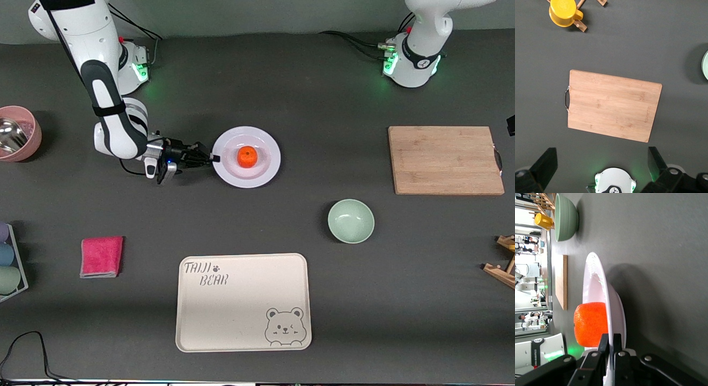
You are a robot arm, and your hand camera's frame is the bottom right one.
| d(the orange at (590, 323), the point at (699, 213)) | 6.6 inches |
| the orange at (590, 323) distance from viewpoint | 8.2 inches |
| measured depth of the point at (614, 205) | 9.8 inches |
| the point at (559, 348) depth | 29.8 inches |
